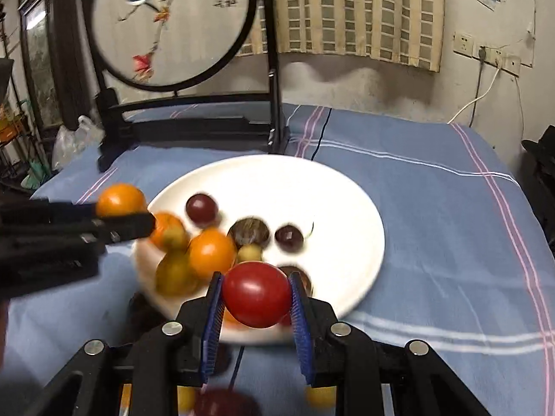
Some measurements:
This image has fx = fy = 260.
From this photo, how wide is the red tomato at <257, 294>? ~2.9 cm
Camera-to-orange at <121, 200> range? ~15.6 cm
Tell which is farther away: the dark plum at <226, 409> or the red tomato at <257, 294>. The dark plum
